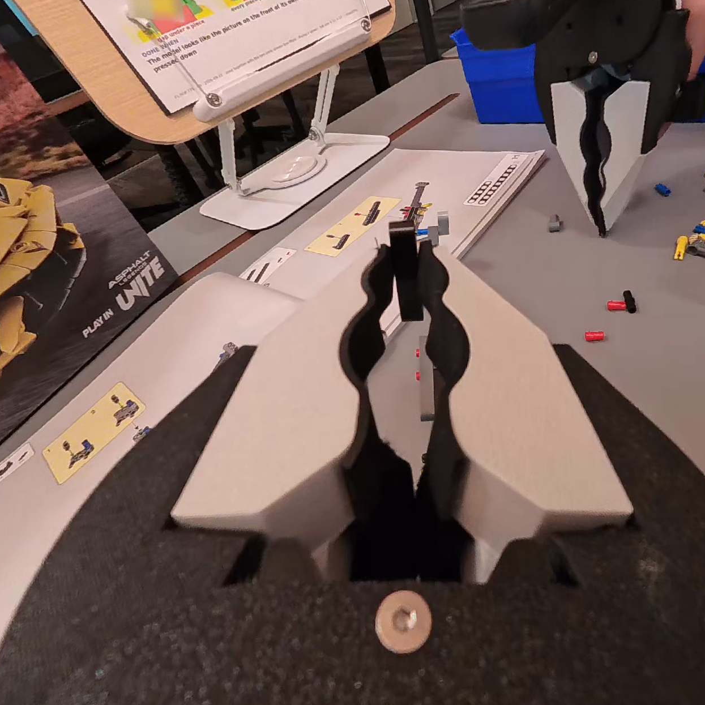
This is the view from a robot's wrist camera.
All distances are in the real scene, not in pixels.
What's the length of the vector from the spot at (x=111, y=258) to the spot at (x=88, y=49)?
6.6 inches.
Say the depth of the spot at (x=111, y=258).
16.7 inches.
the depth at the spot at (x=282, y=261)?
16.8 inches.
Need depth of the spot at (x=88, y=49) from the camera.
14.6 inches.
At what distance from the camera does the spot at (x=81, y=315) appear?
16.2 inches.
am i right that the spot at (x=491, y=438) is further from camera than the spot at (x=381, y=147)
No.
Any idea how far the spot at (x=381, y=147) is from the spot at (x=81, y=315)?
14.5 inches.
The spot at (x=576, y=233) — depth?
12.5 inches.
